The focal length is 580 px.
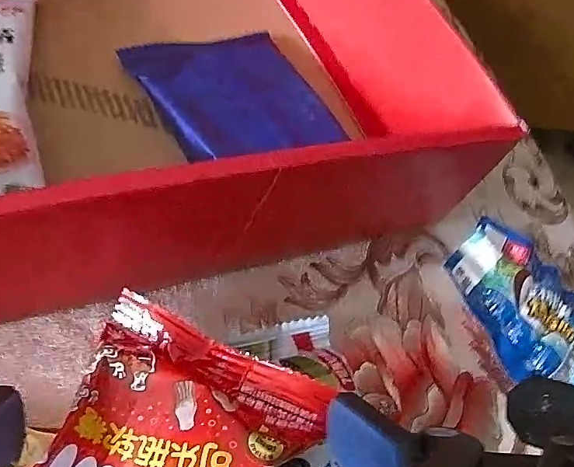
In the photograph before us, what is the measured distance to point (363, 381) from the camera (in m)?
0.210

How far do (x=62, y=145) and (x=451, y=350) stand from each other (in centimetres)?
17.7

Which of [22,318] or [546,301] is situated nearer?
[22,318]

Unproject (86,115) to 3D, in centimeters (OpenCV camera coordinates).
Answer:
(-8.1, -4.9, 22.5)

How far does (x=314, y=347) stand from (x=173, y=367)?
0.193 ft

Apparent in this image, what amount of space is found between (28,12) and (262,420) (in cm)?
20.2

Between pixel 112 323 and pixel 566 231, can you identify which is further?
pixel 566 231

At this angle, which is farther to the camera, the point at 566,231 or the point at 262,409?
the point at 566,231

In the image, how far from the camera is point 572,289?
278 millimetres

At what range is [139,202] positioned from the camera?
0.462 ft

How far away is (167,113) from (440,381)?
0.152 meters

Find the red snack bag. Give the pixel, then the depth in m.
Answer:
(165, 465), 0.139 m

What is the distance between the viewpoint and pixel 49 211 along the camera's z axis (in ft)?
0.419

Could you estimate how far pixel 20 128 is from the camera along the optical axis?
186 mm

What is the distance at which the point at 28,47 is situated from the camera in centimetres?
21.8

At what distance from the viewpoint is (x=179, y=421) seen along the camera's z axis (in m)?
0.146

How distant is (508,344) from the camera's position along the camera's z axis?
0.757 ft

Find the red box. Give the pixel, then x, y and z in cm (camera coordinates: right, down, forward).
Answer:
[102,270], at (-5.4, 1.1, 16.6)

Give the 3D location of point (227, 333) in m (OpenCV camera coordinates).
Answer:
(-0.021, 0.035, 0.200)
